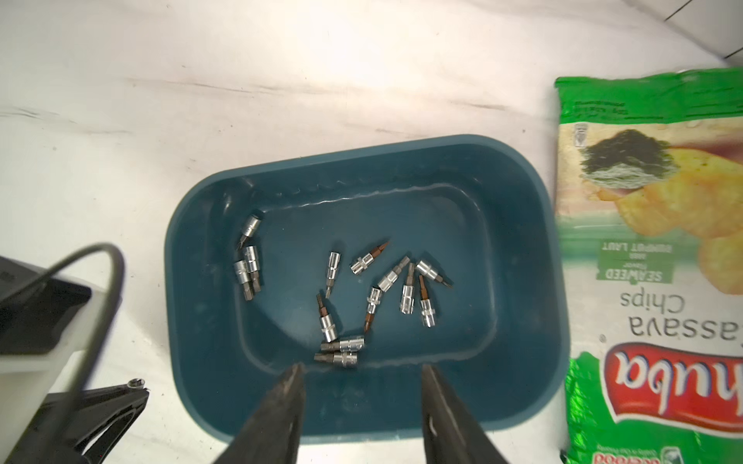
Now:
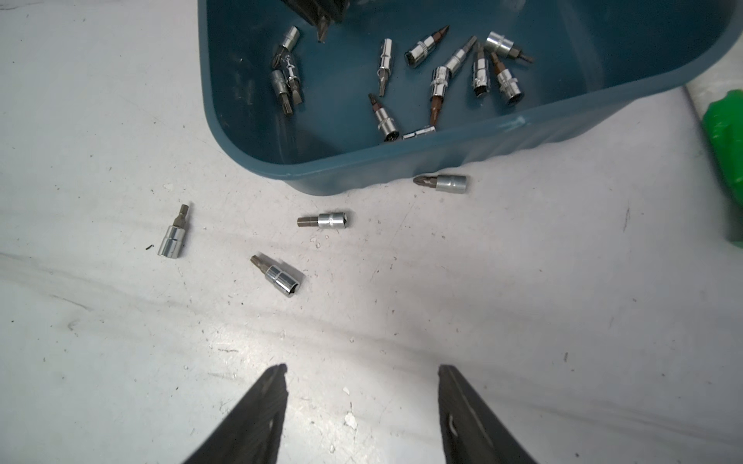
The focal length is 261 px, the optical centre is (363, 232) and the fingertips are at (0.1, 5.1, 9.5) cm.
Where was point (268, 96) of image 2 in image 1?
[231, 279]
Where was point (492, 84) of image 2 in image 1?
[416, 303]
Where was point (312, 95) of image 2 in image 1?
[269, 280]
